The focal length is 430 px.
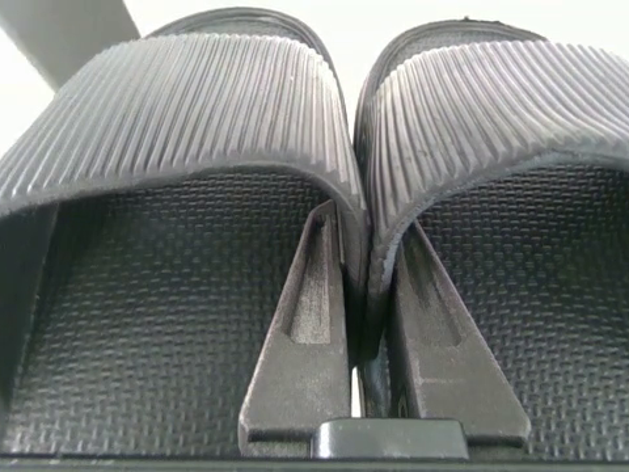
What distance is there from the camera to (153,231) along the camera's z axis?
0.446 feet

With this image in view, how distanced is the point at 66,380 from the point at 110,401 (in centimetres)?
1.4

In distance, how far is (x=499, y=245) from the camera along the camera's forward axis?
5.25 inches

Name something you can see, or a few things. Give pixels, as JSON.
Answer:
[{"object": "black slippers", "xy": [174, 156]}]

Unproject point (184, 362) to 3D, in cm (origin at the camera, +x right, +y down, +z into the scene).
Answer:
(-3.7, 3.5, 12.2)

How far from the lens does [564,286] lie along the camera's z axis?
0.128 m

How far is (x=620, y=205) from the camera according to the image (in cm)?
13.1

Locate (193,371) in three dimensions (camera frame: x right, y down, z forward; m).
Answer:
(-0.033, 0.038, 0.120)

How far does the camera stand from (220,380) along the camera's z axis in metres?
0.117

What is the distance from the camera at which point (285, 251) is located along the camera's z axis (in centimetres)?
12.9

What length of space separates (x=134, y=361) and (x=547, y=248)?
0.424ft

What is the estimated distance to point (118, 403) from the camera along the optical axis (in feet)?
0.389

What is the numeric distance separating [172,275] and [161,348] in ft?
0.070

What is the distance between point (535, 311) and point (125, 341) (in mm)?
121

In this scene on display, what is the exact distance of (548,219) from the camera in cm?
13.4
